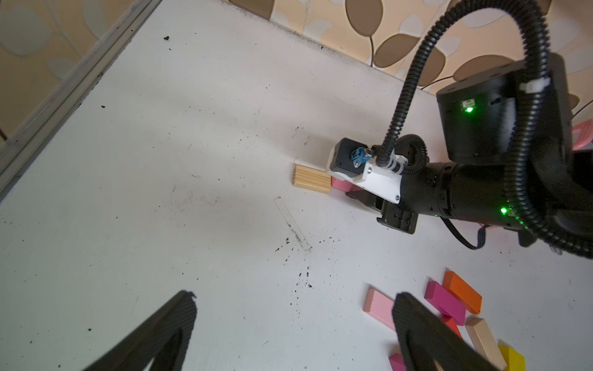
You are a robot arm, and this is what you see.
the wood block located at (311, 179) depth from viewpoint = 32.2 cm.
end effector line-up move for the pale pink block located at (377, 304) = 11.1 cm to the right, 17.2 cm down.
fingertip-to-orange block located at (454, 283) lateral offset = 25.2 cm to the right.
left/right shift for the wood block located at (311, 179) = 2.6 cm to the right.
camera-to-pale pink block located at (377, 304) distance = 27.8 cm.
remaining gripper advance to the orange block located at (454, 283) = 16.3 cm.
